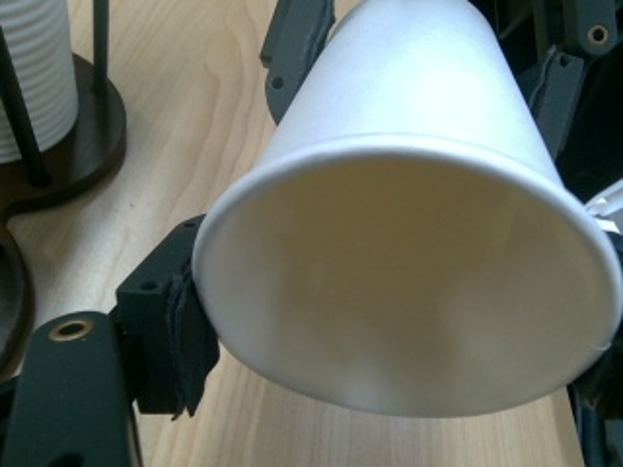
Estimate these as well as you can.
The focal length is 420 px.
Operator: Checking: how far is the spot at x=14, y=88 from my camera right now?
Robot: Its depth is about 5.8 in.
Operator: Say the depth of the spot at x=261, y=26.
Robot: Its depth is about 12.9 in.
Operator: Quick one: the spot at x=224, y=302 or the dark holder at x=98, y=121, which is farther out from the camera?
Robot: Farther: the dark holder at x=98, y=121
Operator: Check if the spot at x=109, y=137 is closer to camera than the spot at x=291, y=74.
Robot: No.
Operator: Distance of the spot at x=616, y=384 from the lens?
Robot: Close to 2.8 in.
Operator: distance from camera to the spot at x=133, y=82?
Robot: I'd estimate 10.0 in.
